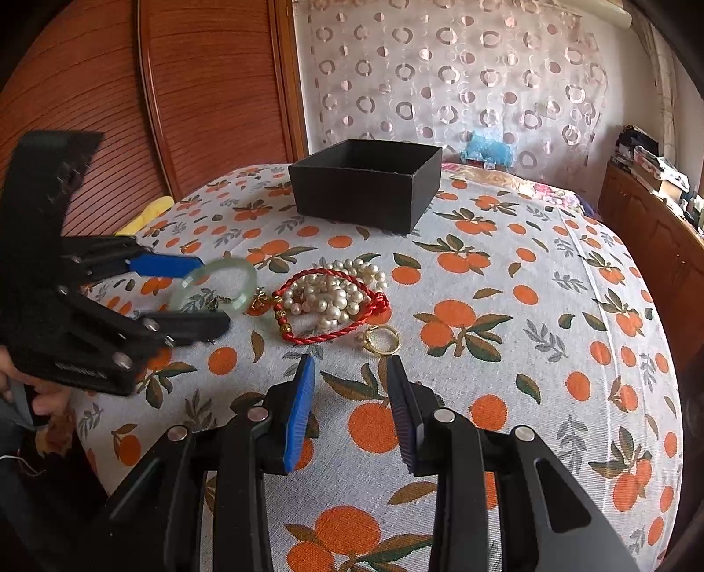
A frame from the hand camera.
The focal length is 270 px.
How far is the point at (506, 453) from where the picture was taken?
That's 62 mm.

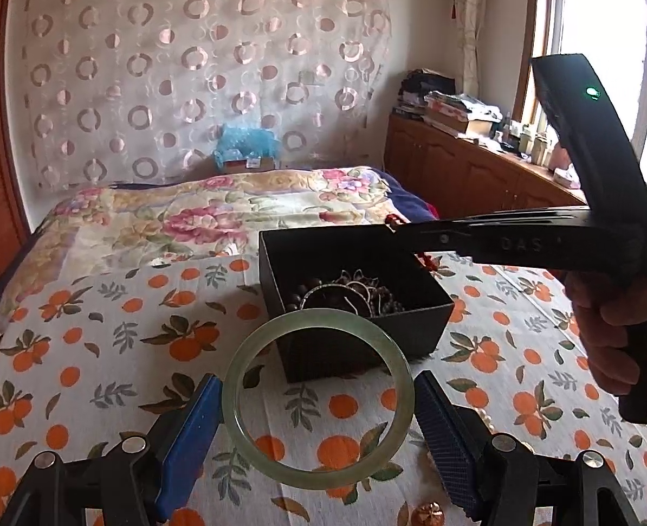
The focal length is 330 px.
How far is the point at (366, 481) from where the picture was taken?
That's 171 mm.

